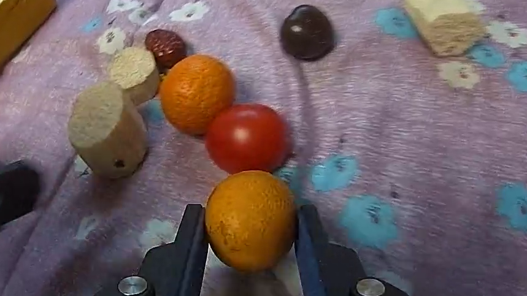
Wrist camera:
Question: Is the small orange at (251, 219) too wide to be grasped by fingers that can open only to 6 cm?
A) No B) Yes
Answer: A

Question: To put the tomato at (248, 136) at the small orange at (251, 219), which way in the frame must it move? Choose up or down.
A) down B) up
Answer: A

